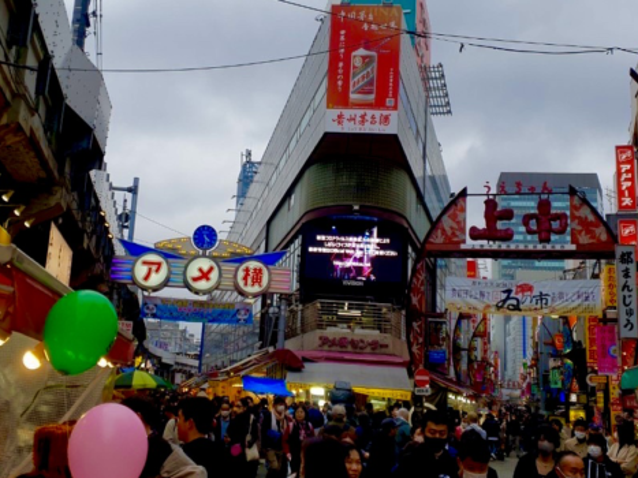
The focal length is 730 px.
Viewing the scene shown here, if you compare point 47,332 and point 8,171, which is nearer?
point 47,332

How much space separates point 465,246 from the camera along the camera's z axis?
67.5 ft

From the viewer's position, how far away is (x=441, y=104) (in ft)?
224

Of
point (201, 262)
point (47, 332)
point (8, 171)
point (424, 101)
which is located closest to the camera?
point (47, 332)

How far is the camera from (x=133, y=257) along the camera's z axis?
26.2 m

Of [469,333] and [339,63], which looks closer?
[339,63]

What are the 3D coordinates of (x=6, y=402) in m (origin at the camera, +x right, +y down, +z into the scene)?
(-3.12, 1.63, 7.19)

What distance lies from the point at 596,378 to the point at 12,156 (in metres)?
24.6

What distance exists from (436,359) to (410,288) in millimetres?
9842

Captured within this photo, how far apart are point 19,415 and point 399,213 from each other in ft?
102

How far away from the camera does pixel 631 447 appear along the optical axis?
36.0 ft

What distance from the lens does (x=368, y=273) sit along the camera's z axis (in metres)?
36.4

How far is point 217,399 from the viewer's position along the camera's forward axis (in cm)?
1544

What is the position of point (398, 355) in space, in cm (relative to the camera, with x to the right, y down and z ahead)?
(357, 527, 3330)

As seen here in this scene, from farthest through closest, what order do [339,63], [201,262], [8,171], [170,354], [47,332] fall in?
1. [170,354]
2. [339,63]
3. [201,262]
4. [8,171]
5. [47,332]

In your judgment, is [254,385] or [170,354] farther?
[170,354]

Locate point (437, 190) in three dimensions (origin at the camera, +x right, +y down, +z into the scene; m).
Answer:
(8.83, -3.61, 55.08)

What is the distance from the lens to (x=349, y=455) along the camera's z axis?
16.7 feet

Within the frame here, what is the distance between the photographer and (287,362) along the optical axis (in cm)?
2529

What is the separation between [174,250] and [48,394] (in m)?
20.3

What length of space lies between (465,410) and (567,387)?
8.97m

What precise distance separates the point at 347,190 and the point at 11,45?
954 inches

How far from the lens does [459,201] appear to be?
20699 mm
